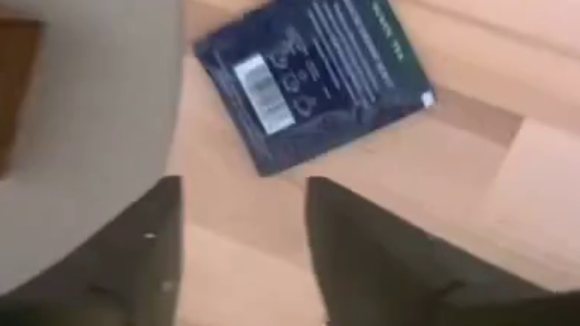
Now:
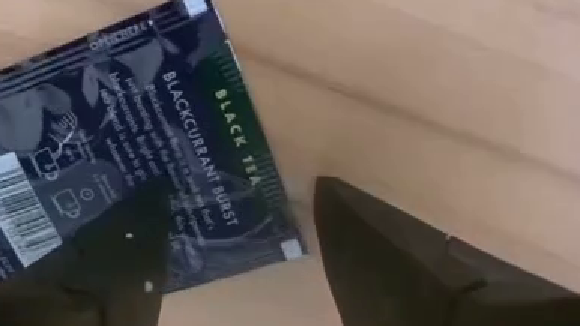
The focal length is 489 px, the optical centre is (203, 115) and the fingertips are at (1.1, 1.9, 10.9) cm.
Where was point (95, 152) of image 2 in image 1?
[307, 49]
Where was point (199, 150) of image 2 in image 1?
[366, 41]
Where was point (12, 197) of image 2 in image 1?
[260, 81]
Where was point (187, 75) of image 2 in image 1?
out of view
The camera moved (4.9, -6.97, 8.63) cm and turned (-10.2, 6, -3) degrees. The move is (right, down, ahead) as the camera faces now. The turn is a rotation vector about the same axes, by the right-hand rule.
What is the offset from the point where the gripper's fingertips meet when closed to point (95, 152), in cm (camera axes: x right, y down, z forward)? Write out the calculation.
Same point in image 1: (307, 49)
Lens distortion: small
Without the rotation = (307, 49) rotated by (10.2, -6, 3) degrees = (263, -36)
Disparity in y = -36 − 152 = -188 px
Pixels from centre = -36 − 115 = -151 px
Depth = (focal length × move down − pixels from centre × move ahead) ÷ disparity = (489 × (-6.97) − (-151) × 8.63) ÷ (-188) = (-3408.33 − (-1303.13)) ÷ (-188) = -2105.2 ÷ (-188) = 11.2 cm
Right of the camera = (x − centre x) × depth ÷ focal length = (95 − 203) × 11.2 ÷ 489 = -2.5 cm
Down from the camera = (y − centre y) × depth ÷ focal length = (152 − 115) × 11.2 ÷ 489 = 0.8 cm
Offset = (right, down, depth) − fingertips = (-2.5, 0.8, 11.2) − (1.1, 1.9, 10.9) = (-3.6, -1.1, 0.3) cm
Between the fingers? maybe
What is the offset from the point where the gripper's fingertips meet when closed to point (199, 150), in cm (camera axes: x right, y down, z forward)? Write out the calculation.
Same point in image 1: (366, 41)
Lens distortion: small
Without the rotation = (366, 41) rotated by (10.2, -6, 3) degrees = (322, -40)
Disparity in y = -40 − 150 = -190 px
Pixels from centre = -40 − 115 = -155 px
Depth = (focal length × move down − pixels from centre × move ahead) ÷ disparity = (489 × (-6.97) − (-155) × 8.63) ÷ (-190) = (-3408.33 − (-1337.65)) ÷ (-190) = -2070.68 ÷ (-190) = 10.9 cm
Right of the camera = (x − centre x) × depth ÷ focal length = (199 − 203) × 10.9 ÷ 489 = -0.1 cm
Down from the camera = (y − centre y) × depth ÷ focal length = (150 − 115) × 10.9 ÷ 489 = 0.8 cm
Offset = (right, down, depth) − fingertips = (-0.1, 0.8, 10.9) − (1.1, 1.9, 10.9) = (-1.2, -1.1, 0.0) cm
Between the fingers? yes
